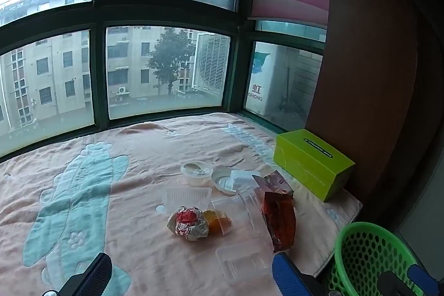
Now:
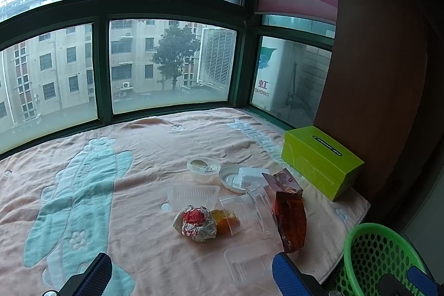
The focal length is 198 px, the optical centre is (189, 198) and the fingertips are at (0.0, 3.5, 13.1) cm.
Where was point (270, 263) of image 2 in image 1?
[265, 262]
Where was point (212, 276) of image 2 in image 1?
[204, 273]
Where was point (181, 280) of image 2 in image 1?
[175, 278]
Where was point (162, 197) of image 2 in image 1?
[157, 199]
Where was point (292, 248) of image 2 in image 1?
[282, 246]
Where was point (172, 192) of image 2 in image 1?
[166, 195]
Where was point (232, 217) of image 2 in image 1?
[223, 217]
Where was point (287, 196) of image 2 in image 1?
[277, 196]
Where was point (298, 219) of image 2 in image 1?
[287, 218]
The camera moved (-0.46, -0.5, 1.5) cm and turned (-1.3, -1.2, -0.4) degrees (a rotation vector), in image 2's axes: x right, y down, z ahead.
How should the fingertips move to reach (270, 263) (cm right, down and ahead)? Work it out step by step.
Match in image 1: (265, 262)
Lens distortion: too large to triangulate
Depth by eye ≈ 28.0 cm
Right of the camera ≈ 12.7 cm
Down from the camera ≈ 10.1 cm
From the fingertips = (right, down, depth) - fingertips = (12.7, 10.1, 28.0) - (0.0, 3.5, 13.1) = (12.7, 6.6, 14.9) cm
Is that point where the fingertips would close? no
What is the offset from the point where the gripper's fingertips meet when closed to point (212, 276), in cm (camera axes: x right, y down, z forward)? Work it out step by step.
Match in image 1: (204, 273)
Lens distortion: small
Without the rotation = (204, 273) rotated by (1.3, 1.2, 0.4) degrees = (208, 268)
Disparity in y = 268 - 276 = -8 px, too small to triangulate
Depth by eye ≈ 26.4 cm
Right of the camera ≈ 3.2 cm
Down from the camera ≈ 10.9 cm
From the fingertips = (right, down, depth) - fingertips = (3.2, 10.9, 26.4) - (0.0, 3.5, 13.1) = (3.2, 7.4, 13.3) cm
Is that point where the fingertips would close? no
